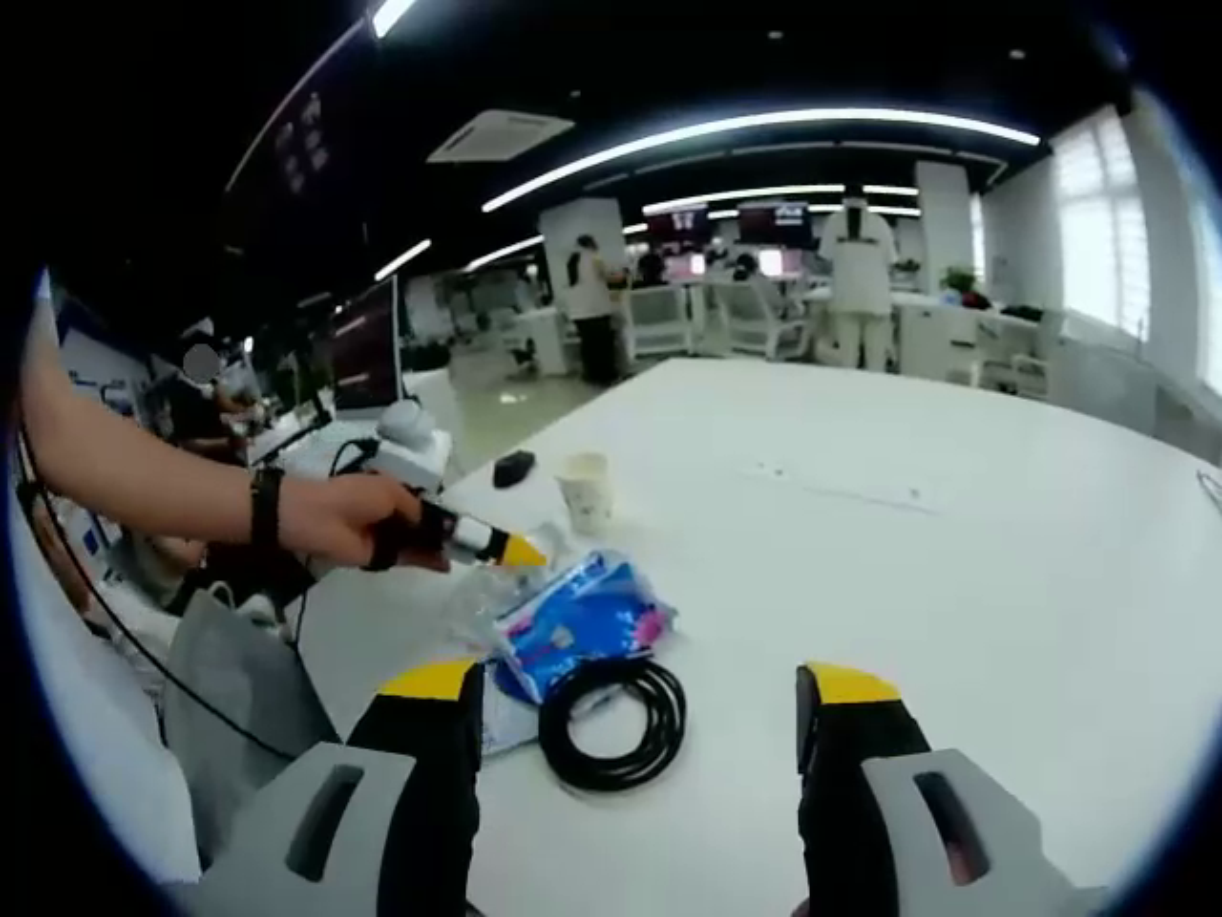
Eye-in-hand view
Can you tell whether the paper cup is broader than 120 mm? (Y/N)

N

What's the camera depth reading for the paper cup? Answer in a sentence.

The distance between the lens and the paper cup is 506 mm.

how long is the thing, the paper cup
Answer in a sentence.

The actual length of the paper cup is close to 101 mm.

